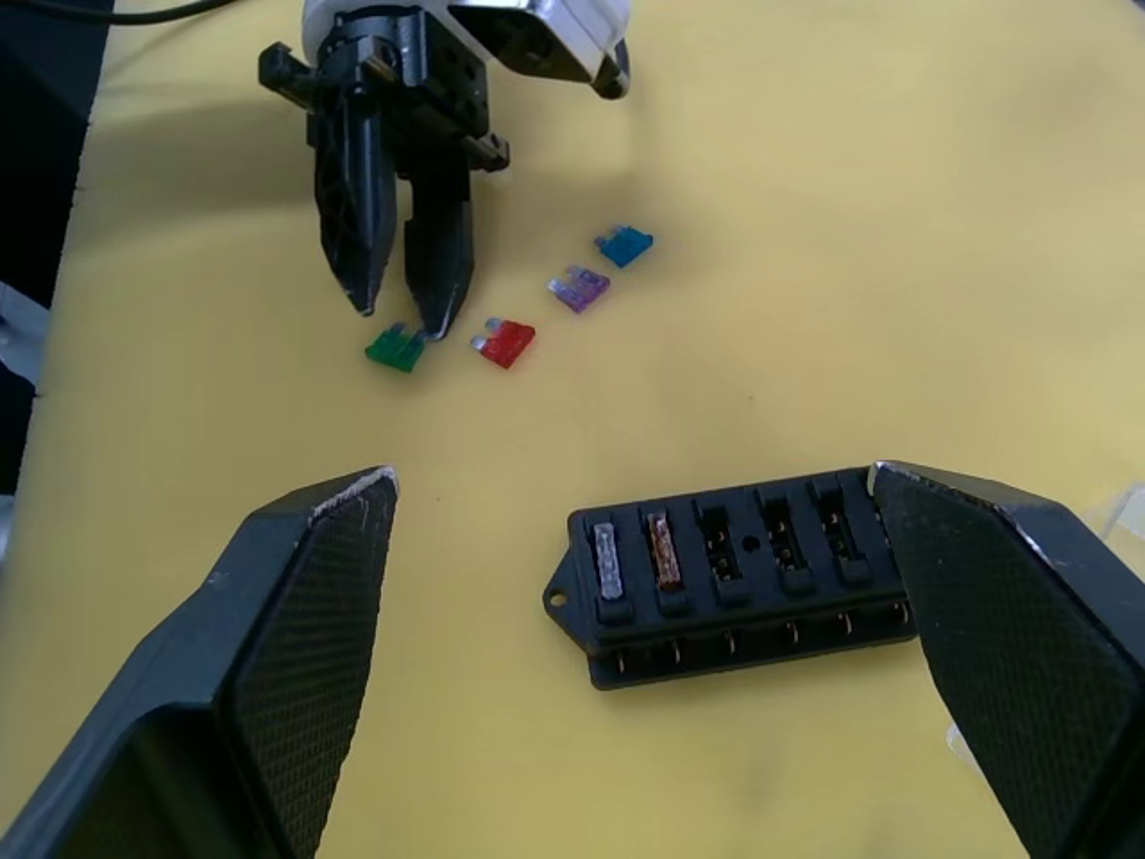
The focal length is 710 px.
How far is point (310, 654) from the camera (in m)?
0.070
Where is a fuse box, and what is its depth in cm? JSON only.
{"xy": [743, 577], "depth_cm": 18.6}
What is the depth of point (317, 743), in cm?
7.2
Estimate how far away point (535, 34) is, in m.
0.248
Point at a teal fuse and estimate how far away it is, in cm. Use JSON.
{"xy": [625, 244], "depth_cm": 28.7}
